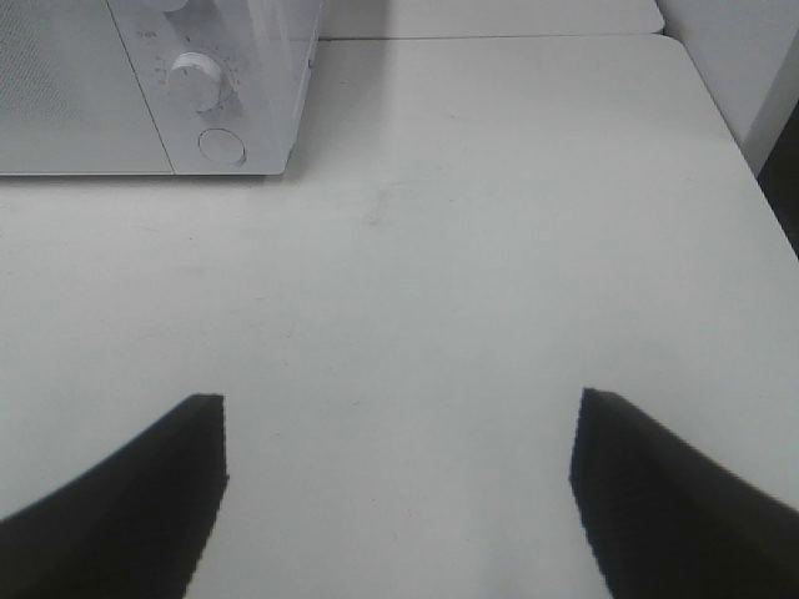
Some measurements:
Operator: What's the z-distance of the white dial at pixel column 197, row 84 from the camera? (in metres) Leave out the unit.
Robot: 0.439
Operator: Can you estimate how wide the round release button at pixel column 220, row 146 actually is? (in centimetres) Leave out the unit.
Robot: 3.5
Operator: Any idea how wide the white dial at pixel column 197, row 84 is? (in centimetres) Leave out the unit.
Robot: 4.1
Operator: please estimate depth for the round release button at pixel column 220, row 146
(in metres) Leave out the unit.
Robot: 0.501
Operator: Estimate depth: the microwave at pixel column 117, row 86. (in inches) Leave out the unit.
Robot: 18.3
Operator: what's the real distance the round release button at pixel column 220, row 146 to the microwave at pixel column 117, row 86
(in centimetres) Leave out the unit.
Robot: 8.2
